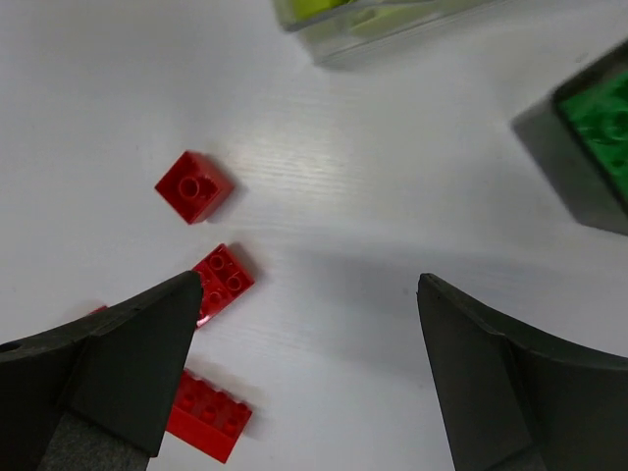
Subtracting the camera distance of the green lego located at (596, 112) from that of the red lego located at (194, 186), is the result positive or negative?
Positive
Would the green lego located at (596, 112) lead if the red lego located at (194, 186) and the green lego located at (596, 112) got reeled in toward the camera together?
Yes
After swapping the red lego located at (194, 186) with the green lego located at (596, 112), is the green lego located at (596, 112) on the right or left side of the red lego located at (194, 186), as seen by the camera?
Left
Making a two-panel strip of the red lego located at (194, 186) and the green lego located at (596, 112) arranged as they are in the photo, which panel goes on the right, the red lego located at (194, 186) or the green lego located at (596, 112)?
The green lego
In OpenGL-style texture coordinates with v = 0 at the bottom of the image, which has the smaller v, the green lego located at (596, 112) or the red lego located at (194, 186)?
The red lego
